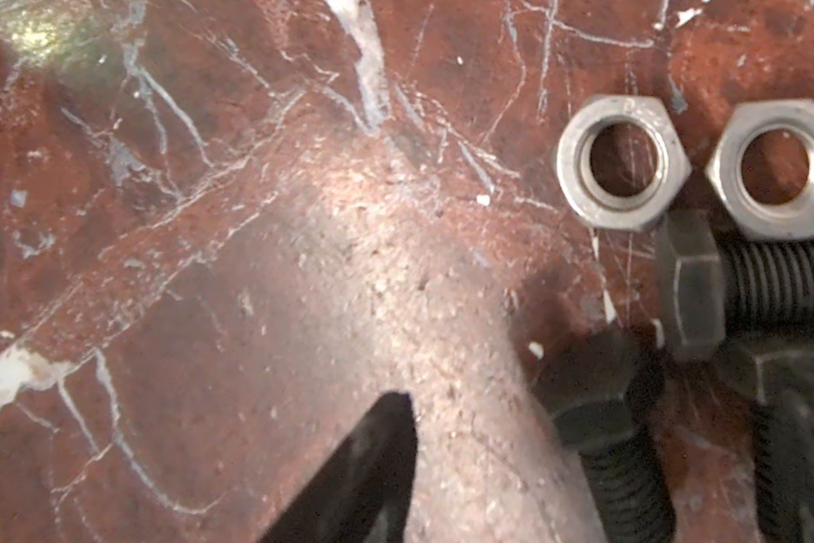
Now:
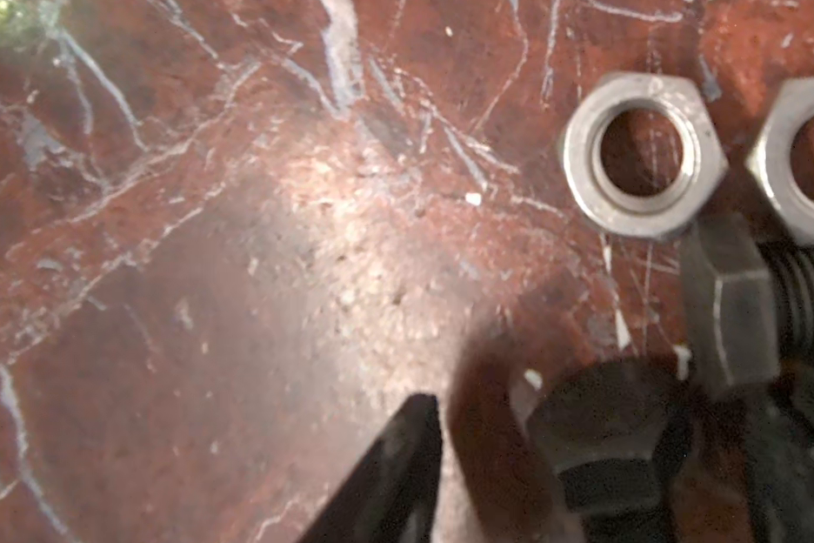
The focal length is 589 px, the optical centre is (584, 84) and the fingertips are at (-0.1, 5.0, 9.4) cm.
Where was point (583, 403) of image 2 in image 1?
[574, 364]
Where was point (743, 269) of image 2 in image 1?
[699, 253]
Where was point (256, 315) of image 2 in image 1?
[305, 302]
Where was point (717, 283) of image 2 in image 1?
[677, 263]
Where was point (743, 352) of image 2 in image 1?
[696, 320]
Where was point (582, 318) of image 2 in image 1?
[575, 298]
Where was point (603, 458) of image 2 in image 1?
[588, 402]
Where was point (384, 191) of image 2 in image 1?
[409, 196]
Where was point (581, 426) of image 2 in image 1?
[571, 381]
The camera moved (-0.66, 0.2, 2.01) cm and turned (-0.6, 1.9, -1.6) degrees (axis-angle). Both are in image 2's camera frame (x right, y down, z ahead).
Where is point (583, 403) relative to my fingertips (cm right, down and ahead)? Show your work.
Same point in image 1: (574, 364)
Lens distortion: small
Corrected for the turn = (574, 364) rotated by (0.6, -1.9, 1.6) degrees = (547, 356)
Shift in y = 356 - 403 = -47 px
Pixels from centre = 356 - 84 = 272 px
Depth = (focal length * move down - pixels from centre * move ahead) / shift = (589 * 0.2 - 272 * 2.01) / (-47) = (117.8 - 546.72) / (-47) = -428.92 / (-47) = 9.1 cm
Right of the camera ≈ 0.0 cm
Down from the camera ≈ 4.6 cm
From the fingertips = (right, down, depth) - fingertips = (0.0, 4.6, 9.1) - (-0.1, 5.0, 9.4) = (0.1, -0.4, -0.3) cm
Would the fingertips close on that exact spot? yes
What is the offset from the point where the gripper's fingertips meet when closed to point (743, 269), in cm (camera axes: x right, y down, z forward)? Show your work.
Same point in image 1: (699, 253)
Lens distortion: small
Corrected for the turn = (699, 253) rotated by (0.6, -1.9, 1.6) degrees = (674, 248)
Shift in x = 674 - 743 = -69 px
Pixels from centre = 674 - 584 = 90 px
Depth = (focal length * move right - pixels from centre * move ahead) / shift = (589 * (-0.66) - 90 * 2.01) / (-69) = (-388.74 - 180.9) / (-69) = -569.64 / (-69) = 8.3 cm
Right of the camera ≈ 2.2 cm
Down from the camera ≈ 2.4 cm
From the fingertips = (right, down, depth) - fingertips = (2.2, 2.4, 8.3) - (-0.1, 5.0, 9.4) = (2.3, -2.6, -1.1) cm
Would the fingertips close on that exact spot? no
